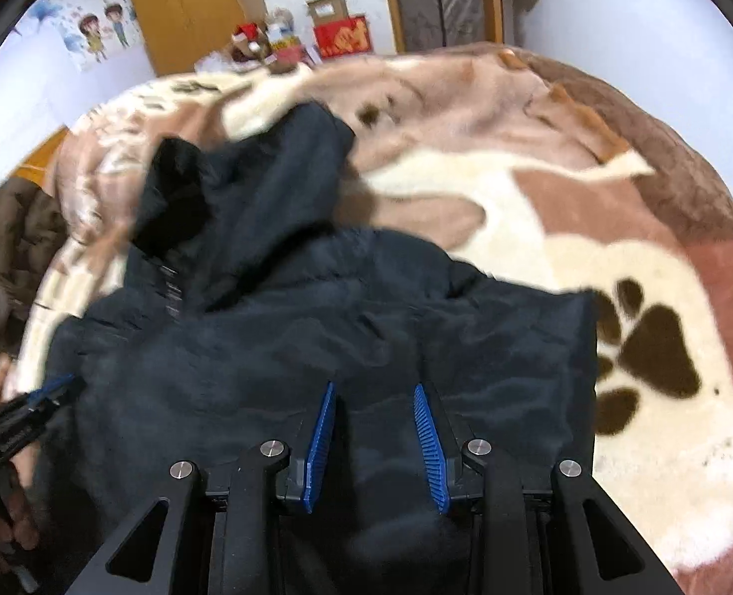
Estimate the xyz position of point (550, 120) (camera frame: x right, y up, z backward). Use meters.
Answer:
(0.269, 0.267, -0.340)

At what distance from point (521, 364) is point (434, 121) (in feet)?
1.156

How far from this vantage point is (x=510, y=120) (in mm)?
364

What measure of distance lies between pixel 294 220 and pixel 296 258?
0.025m

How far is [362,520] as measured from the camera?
9.0 centimetres

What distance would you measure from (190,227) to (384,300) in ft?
0.564

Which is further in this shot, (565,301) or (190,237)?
(190,237)

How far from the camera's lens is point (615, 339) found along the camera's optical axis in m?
0.155

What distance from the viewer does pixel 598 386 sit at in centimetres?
14.6

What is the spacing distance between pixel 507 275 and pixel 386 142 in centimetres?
23.8

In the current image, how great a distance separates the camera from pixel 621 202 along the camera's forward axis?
214 millimetres

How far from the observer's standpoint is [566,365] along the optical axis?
0.127 meters

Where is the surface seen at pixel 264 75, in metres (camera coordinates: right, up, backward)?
(-0.245, 0.535, -0.564)

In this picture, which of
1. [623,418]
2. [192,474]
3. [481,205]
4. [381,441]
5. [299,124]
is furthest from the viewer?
[481,205]

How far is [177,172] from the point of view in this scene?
0.294 meters

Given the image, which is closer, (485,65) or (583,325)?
(583,325)

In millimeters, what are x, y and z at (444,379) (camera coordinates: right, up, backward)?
(33, -35, -124)

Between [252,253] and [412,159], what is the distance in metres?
0.227

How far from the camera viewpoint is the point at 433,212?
26.2cm

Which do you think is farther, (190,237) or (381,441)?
(190,237)

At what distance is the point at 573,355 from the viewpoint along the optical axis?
0.423 feet

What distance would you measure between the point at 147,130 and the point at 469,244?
0.597 meters

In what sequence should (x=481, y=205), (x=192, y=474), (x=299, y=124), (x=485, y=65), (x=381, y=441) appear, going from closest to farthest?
(x=192, y=474), (x=381, y=441), (x=299, y=124), (x=481, y=205), (x=485, y=65)
